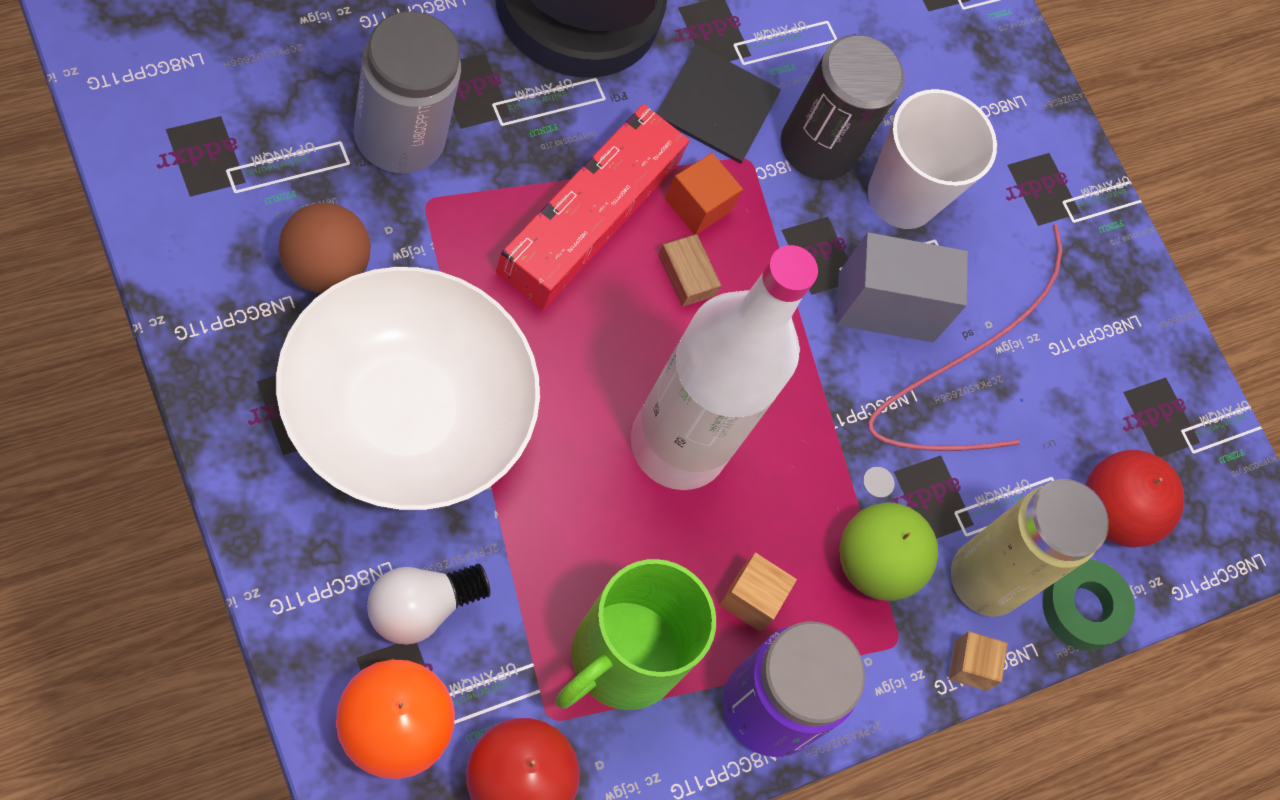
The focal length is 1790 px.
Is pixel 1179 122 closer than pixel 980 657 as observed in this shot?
No

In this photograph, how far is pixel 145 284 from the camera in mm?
1309

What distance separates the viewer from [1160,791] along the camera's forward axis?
2.346 metres

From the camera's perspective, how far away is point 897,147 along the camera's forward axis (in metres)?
1.375

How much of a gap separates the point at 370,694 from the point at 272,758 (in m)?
1.022

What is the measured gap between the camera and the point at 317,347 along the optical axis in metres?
1.297

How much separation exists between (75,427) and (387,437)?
3.477 ft

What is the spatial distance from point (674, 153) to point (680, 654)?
0.395 m

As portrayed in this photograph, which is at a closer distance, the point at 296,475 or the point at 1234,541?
the point at 296,475

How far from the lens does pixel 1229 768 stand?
2.379m

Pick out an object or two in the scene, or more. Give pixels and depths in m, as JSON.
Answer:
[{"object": "mug", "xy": [644, 632], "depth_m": 1.285}]

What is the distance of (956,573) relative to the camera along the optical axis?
1.341 meters

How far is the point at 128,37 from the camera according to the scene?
138.2 centimetres

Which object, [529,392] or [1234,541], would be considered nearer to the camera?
[529,392]

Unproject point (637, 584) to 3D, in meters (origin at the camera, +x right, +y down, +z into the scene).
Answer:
(-0.002, 0.128, 1.247)

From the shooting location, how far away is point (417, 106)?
1292 millimetres

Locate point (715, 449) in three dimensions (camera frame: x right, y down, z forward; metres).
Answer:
(0.053, 0.035, 1.259)

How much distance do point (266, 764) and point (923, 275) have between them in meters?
1.131
